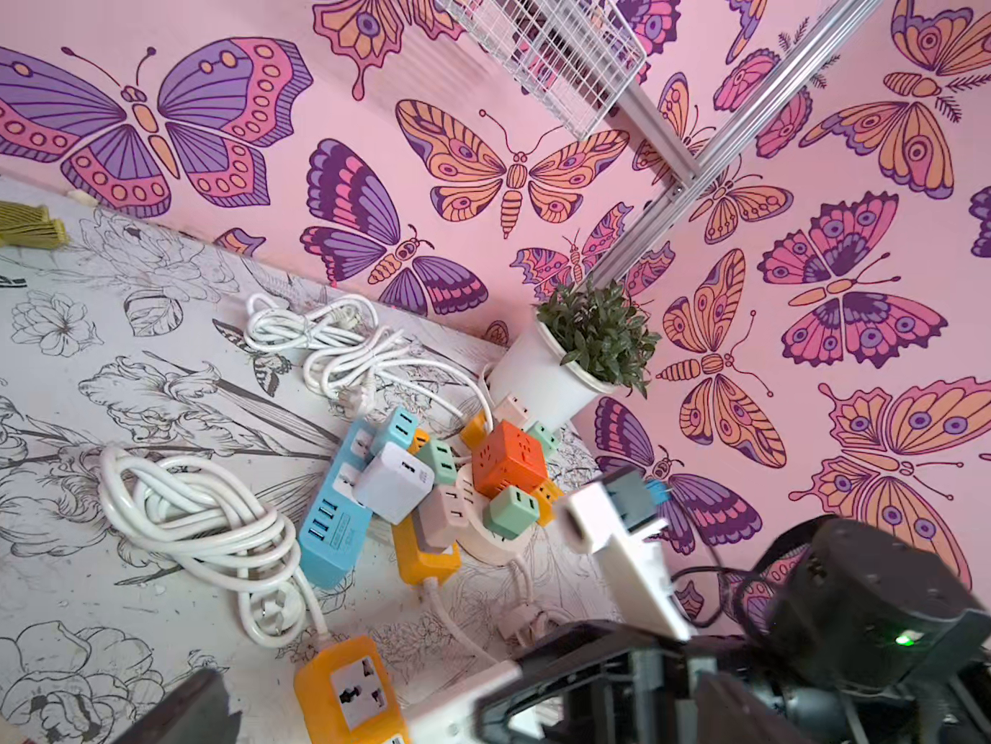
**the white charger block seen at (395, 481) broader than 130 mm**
no

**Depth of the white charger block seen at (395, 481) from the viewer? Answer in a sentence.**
The z-distance from the camera to the white charger block seen at (395, 481) is 39.4 cm.

